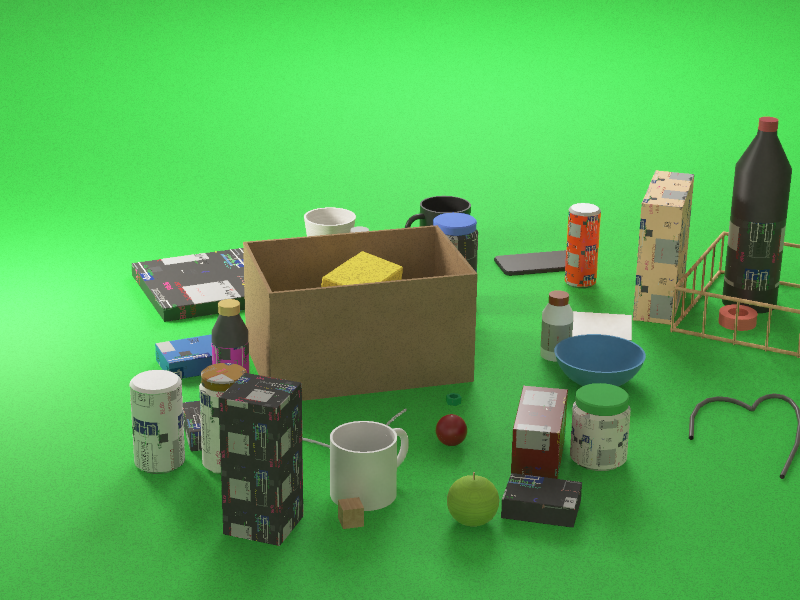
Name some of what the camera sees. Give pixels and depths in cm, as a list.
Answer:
- box (185, 355): 237.0 cm
- jar (600, 427): 209.7 cm

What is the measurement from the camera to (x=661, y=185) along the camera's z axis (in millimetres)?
2574

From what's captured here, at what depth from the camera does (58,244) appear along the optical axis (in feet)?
9.331

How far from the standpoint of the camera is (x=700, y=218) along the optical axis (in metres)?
3.004

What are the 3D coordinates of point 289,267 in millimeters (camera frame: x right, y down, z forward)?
(-166, -49, 2433)

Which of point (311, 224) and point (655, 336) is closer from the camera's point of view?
point (655, 336)

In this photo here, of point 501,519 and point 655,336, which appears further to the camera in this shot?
point 655,336

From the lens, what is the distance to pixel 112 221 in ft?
9.683

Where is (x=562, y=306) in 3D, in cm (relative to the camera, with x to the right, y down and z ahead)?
(24.1, 1.0, 240.8)

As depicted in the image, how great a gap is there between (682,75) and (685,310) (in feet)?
4.728

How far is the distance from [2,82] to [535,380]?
6.245ft

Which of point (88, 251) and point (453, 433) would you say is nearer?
point (453, 433)

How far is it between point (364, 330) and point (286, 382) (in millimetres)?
363

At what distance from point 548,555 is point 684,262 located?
84.5cm

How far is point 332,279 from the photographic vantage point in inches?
91.21

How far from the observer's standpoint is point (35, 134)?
134.59 inches

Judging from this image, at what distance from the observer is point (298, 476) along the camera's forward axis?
6.482ft

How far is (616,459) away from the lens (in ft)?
6.960
